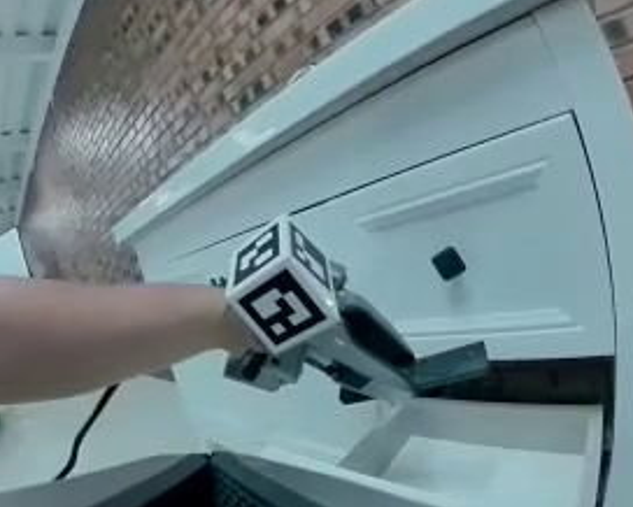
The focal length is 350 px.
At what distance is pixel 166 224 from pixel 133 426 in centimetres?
140.5

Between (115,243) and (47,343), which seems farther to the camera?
(115,243)

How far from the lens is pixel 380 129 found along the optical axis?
406mm

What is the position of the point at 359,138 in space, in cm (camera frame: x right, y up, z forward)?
(5.4, 13.6, 42.4)

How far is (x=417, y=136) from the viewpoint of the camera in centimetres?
38.6

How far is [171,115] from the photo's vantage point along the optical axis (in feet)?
4.76

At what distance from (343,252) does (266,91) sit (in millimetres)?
834

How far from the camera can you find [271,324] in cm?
27.2

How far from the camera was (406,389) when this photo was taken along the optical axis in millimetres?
322

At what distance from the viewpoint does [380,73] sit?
1.184 ft

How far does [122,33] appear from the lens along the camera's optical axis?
1576 mm

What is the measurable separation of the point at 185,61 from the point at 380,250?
1332mm

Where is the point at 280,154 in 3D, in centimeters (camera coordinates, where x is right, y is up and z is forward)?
(-4.7, 14.1, 49.5)

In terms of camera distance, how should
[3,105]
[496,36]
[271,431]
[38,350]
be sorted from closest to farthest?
[38,350]
[496,36]
[271,431]
[3,105]

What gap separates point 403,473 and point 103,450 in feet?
5.29

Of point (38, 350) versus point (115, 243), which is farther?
point (115, 243)

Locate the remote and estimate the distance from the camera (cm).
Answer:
[459, 370], 31.4 cm

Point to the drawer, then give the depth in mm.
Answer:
(496, 491), 349 mm

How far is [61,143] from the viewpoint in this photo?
256.8cm
